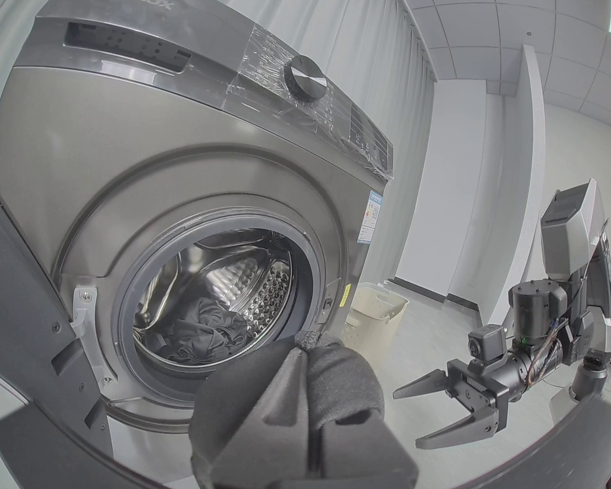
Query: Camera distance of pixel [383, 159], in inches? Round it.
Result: 15 in.
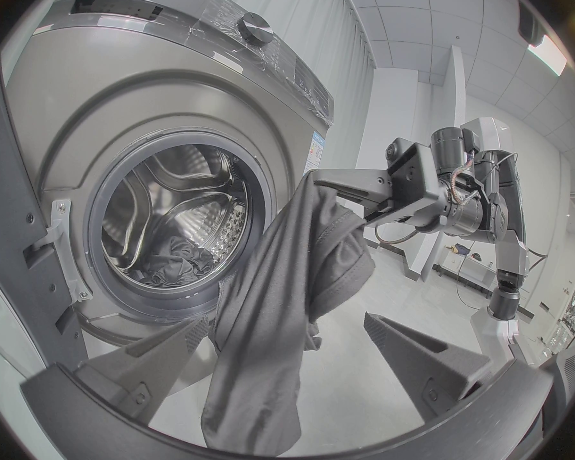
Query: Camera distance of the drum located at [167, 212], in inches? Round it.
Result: 17 in.
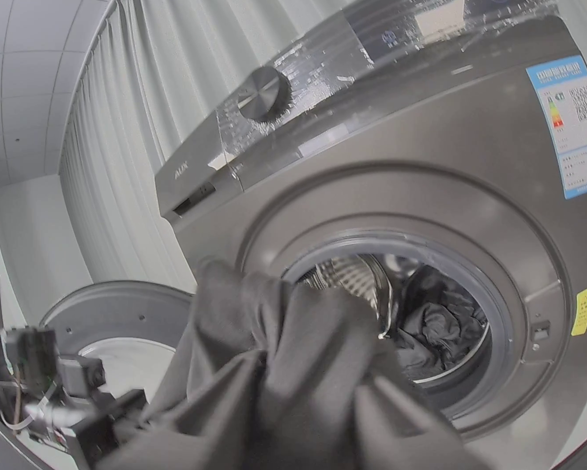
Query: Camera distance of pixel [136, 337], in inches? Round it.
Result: 11 in.
